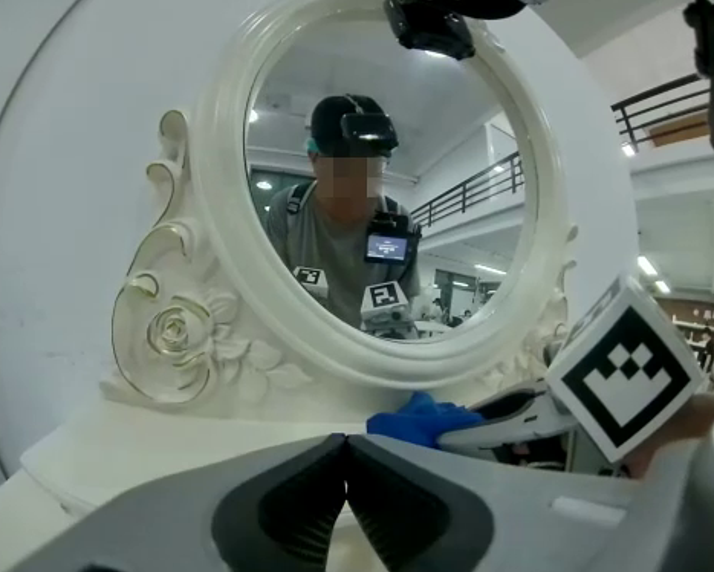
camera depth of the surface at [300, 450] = 3 in.
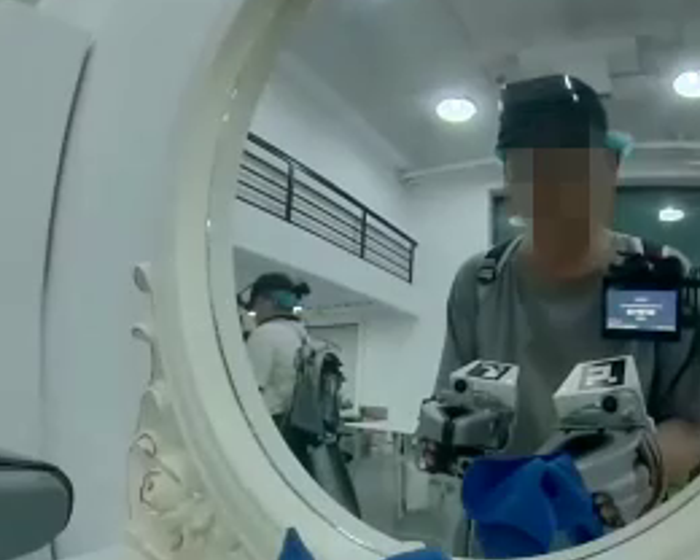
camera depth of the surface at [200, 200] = 15 in.
